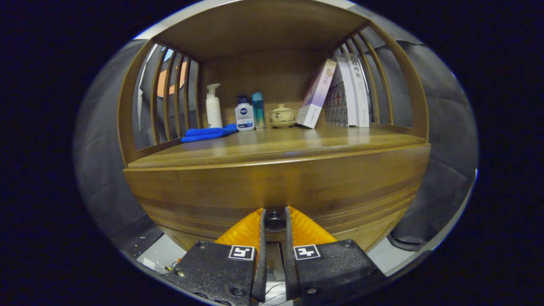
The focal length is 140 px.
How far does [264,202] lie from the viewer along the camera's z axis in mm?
141

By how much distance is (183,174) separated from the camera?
0.130 meters

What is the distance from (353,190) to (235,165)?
137 mm

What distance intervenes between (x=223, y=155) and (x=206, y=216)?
0.334 feet

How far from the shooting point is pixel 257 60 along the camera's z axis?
382mm

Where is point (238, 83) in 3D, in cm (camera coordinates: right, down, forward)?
(-13.5, -29.2, 41.4)

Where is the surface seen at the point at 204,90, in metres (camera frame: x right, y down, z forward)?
(-0.275, -0.284, 0.414)

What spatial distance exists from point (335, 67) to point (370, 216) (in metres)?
0.390

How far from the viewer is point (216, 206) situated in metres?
0.143

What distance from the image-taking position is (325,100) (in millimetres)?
414

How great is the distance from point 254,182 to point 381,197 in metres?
0.177

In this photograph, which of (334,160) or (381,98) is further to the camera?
(381,98)

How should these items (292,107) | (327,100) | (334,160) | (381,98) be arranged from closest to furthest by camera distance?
1. (334,160)
2. (381,98)
3. (327,100)
4. (292,107)

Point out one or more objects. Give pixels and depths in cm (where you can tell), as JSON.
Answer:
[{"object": "soft blue cloth", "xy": [208, 133], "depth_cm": 32.8}, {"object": "drawer", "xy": [272, 187], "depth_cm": 13.5}, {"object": "countertop", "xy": [272, 146]}]

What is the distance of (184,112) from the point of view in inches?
13.42

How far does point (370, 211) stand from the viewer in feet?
0.489

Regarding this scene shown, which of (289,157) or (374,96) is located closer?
(289,157)

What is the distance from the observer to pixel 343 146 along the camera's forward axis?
0.135 metres
